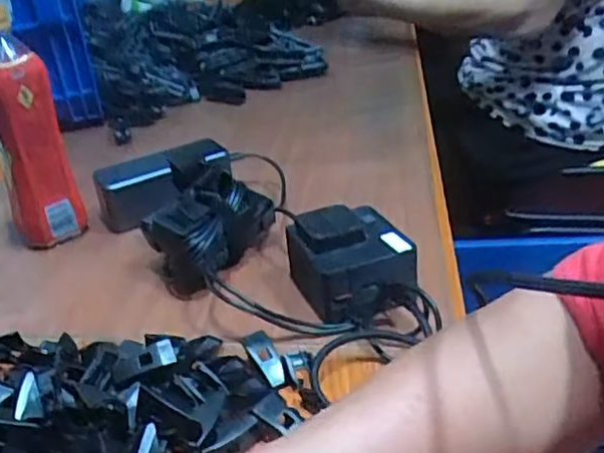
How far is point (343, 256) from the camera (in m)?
0.437
